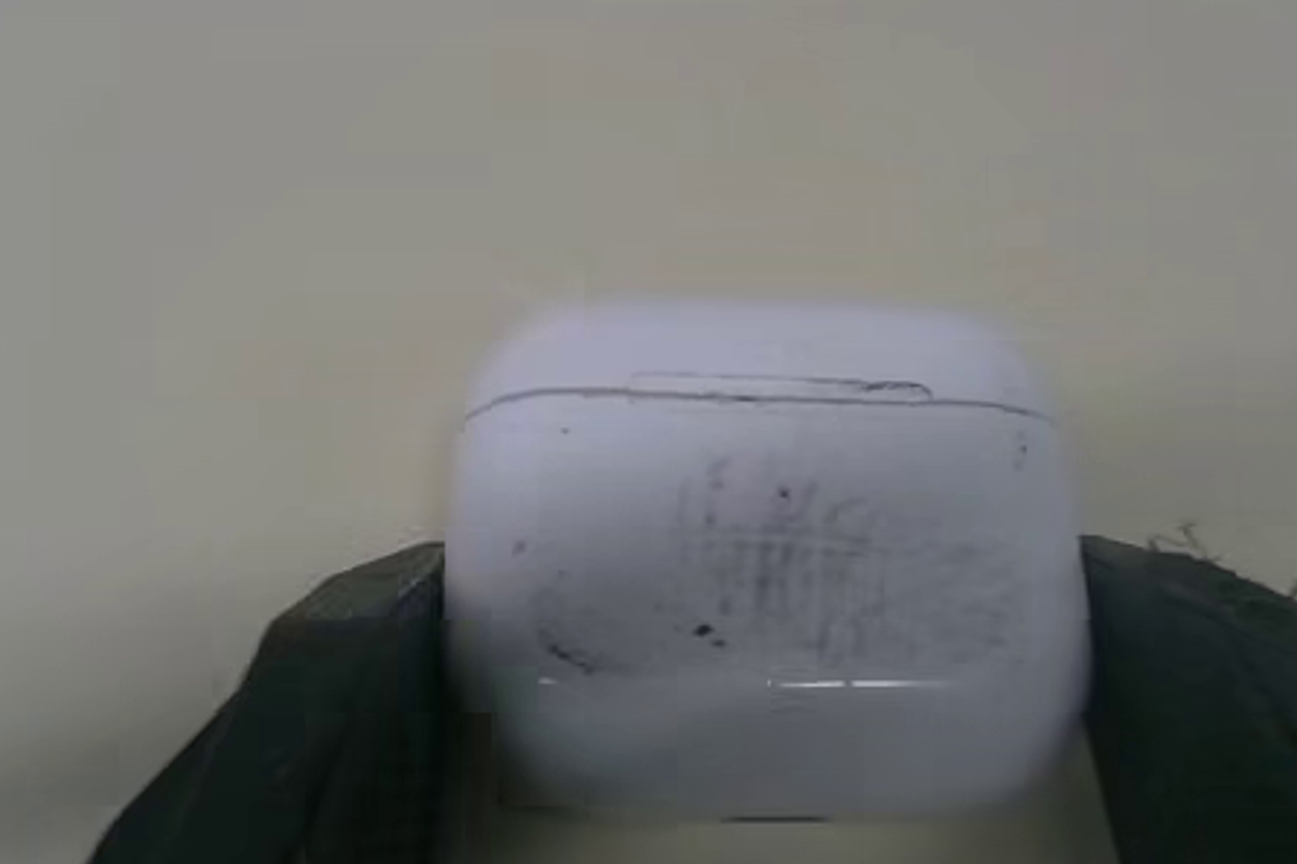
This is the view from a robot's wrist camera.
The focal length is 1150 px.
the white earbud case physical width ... 5.0 cm.
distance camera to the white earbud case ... 8.6 cm.
